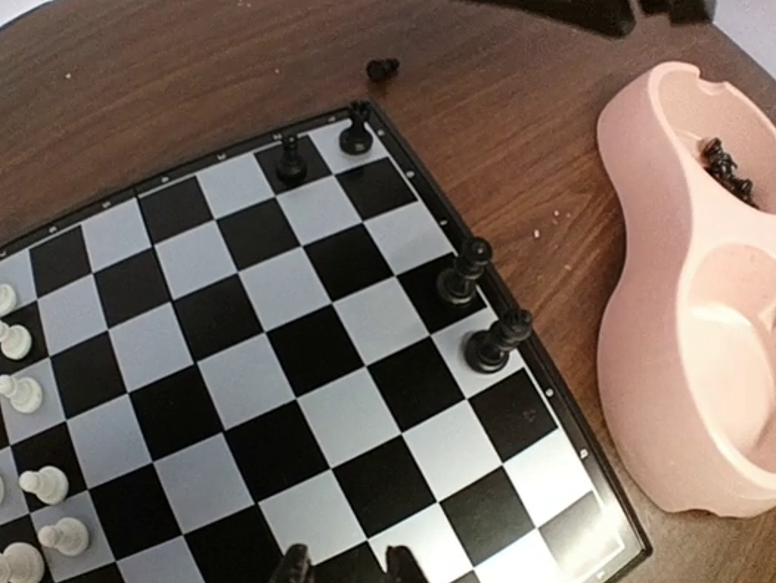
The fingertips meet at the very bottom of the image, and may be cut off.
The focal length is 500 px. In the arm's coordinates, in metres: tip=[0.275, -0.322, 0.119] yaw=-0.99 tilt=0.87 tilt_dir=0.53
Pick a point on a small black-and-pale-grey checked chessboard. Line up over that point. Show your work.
Small black-and-pale-grey checked chessboard: at (258, 383)
Spot straight below the gripper: (336, 550)
Gap right in the image ~ -0.033 m
Gap up in the image ~ 0.066 m
Image right, in the arm's axes = (cos(yaw), sin(yaw)) = (cos(-0.99), sin(-0.99)) = (0.549, -0.836)
Image up, in the arm's axes = (-sin(yaw), cos(yaw)) = (0.836, 0.549)
Move = gap right * image right + gap up * image up = -0.033 * (0.549, -0.836) + 0.066 * (0.836, 0.549) = (0.037, 0.064) m
Goal = tip + move = (0.275, -0.322) + (0.037, 0.064) = (0.312, -0.258) m
Distance to move = sqrt(0.037**2 + 0.064**2) = 0.074 m
Lined up already (within 0.02 m)? 0.074 >= 0.02, so no
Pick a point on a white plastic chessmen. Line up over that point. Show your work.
White plastic chessmen: at (22, 390)
Spot straight below the gripper: (336, 550)
Gap right in the image ~ -0.137 m
Gap up in the image ~ 0.053 m
Image right, in the arm's axes = (cos(yaw), sin(yaw)) = (cos(-0.99), sin(-0.99)) = (0.549, -0.836)
Image up, in the arm's axes = (-sin(yaw), cos(yaw)) = (0.836, 0.549)
Move = gap right * image right + gap up * image up = -0.137 * (0.549, -0.836) + 0.053 * (0.836, 0.549) = (-0.031, 0.144) m
Goal = tip + move = (0.275, -0.322) + (-0.031, 0.144) = (0.244, -0.178) m
Distance to move = sqrt((-0.031)**2 + 0.144**2) = 0.147 m
Lined up already (within 0.02 m)? 0.147 >= 0.02, so no
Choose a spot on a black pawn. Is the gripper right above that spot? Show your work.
Black pawn: at (487, 347)
Spot straight below the gripper: (336, 550)
Gap right in the image ~ 0.060 m
Gap up in the image ~ 0.079 m
Image right, in the arm's axes = (cos(yaw), sin(yaw)) = (cos(-0.99), sin(-0.99)) = (0.549, -0.836)
Image up, in the arm's axes = (-sin(yaw), cos(yaw)) = (0.836, 0.549)
Move = gap right * image right + gap up * image up = 0.060 * (0.549, -0.836) + 0.079 * (0.836, 0.549) = (0.099, -0.007) m
Goal = tip + move = (0.275, -0.322) + (0.099, -0.007) = (0.374, -0.329) m
Distance to move = sqrt(0.099**2 + (-0.007)**2) = 0.099 m
Lined up (within 0.02 m)? 0.099 >= 0.02, so no
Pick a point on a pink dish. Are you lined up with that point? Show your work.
Pink dish: at (667, 335)
Spot straight below the gripper: (336, 550)
Gap right in the image ~ 0.143 m
Gap up in the image ~ 0.080 m
Image right, in the arm's axes = (cos(yaw), sin(yaw)) = (cos(-0.99), sin(-0.99)) = (0.549, -0.836)
Image up, in the arm's axes = (-sin(yaw), cos(yaw)) = (0.836, 0.549)
Move = gap right * image right + gap up * image up = 0.143 * (0.549, -0.836) + 0.080 * (0.836, 0.549) = (0.145, -0.076) m
Goal = tip + move = (0.275, -0.322) + (0.145, -0.076) = (0.420, -0.398) m
Distance to move = sqrt(0.145**2 + (-0.076)**2) = 0.164 m
Lined up (within 0.02 m)? 0.164 >= 0.02, so no
